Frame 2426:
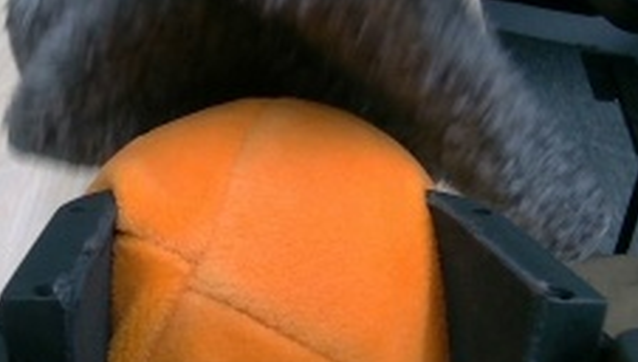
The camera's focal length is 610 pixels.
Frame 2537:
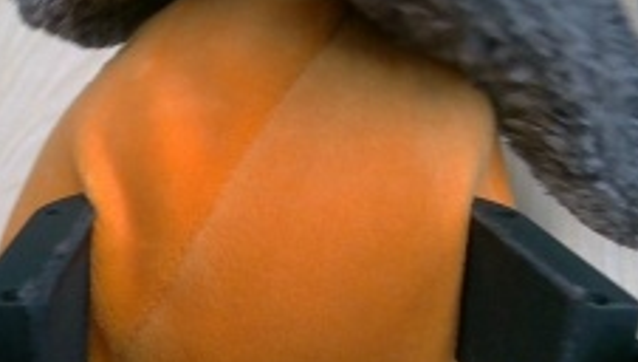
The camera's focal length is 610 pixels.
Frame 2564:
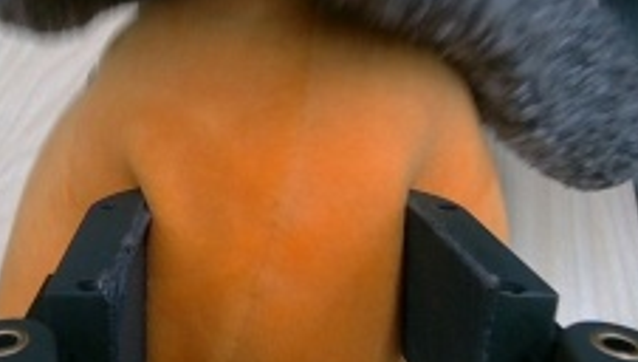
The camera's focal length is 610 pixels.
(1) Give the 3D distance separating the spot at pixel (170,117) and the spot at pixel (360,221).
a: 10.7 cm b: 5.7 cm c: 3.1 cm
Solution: c
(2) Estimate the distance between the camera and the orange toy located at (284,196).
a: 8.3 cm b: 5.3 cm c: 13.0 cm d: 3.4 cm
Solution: a
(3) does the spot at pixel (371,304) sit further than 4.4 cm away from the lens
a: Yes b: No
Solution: a
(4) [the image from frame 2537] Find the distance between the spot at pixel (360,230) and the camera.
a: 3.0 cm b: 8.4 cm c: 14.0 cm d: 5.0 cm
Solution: b
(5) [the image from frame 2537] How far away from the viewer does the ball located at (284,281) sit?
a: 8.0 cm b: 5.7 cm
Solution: a
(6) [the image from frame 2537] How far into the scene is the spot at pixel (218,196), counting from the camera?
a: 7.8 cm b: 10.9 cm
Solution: a
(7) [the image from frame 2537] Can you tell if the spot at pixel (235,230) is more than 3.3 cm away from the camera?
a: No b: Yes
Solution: b
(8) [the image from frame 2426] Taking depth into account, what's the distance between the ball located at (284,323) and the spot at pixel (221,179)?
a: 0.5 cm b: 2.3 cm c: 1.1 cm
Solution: b
